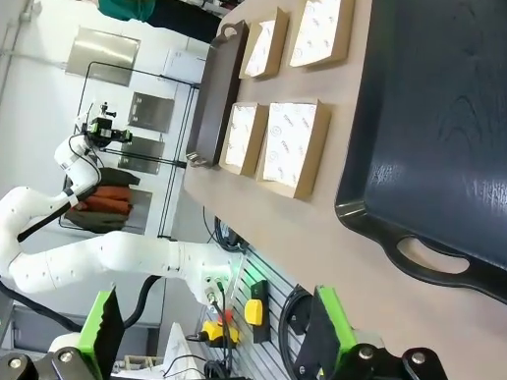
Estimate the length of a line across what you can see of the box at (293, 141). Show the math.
True size ≈ 14.5 cm
Endpoints: (282, 194), (302, 102)
Size in pixels = √((302 - 282)² + (194 - 102)²) = 94 px
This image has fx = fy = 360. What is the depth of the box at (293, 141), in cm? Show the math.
Depth = focal length · true size / size in pixels = 360 · 14.5 / 94 = 55.5 cm
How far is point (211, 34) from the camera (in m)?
2.752
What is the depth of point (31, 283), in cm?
85.9
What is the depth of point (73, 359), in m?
0.088
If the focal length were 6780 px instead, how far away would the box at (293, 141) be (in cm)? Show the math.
Depth = focal length · true size / size in pixels = 6780 · 14.5 / 94 = 1045.9 cm
